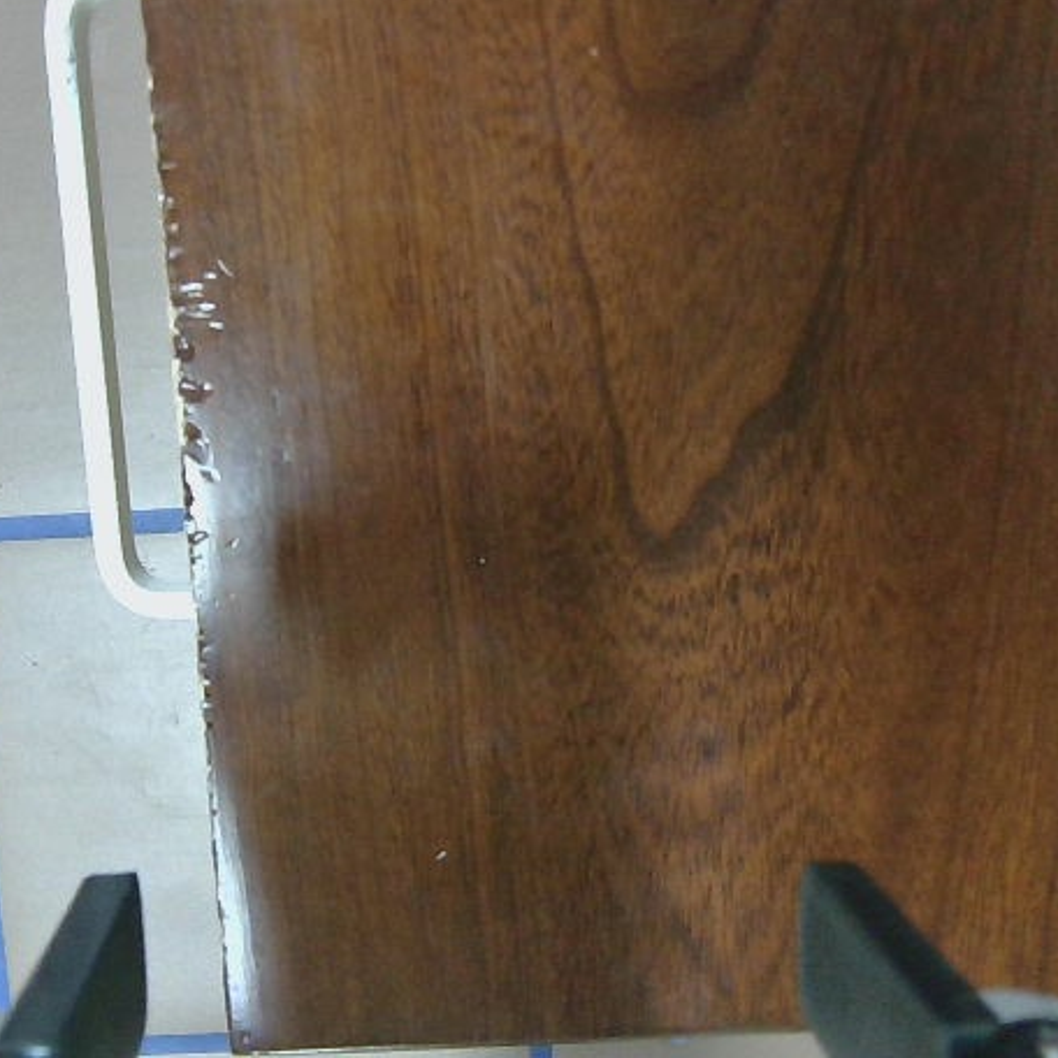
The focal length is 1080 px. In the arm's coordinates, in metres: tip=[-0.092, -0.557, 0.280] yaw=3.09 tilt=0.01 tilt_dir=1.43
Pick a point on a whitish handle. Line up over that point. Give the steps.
Whitish handle: pixel (82, 293)
Spot straight below the gripper: (440, 731)
Gap right in the picture ≈ -0.085 m
Gap up in the picture ≈ 0.098 m
Picture right, in the arm's axes = (cos(yaw), sin(yaw)) = (cos(3.09), sin(3.09)) = (-0.999, 0.052)
Picture up, in the arm's axes = (-sin(yaw), cos(yaw)) = (-0.052, -0.999)
Move = gap right × picture right + gap up × picture up = -0.085 × (-0.999, 0.052) + 0.098 × (-0.052, -0.999) = (0.080, -0.102) m
New position = tip + move = (-0.092, -0.557) + (0.080, -0.102) = (-0.012, -0.659) m
Distance to move = √(0.080² + (-0.102)²) = 0.130 m
Already lined up (within 0.02 m)? 0.130 ≥ 0.02, so no
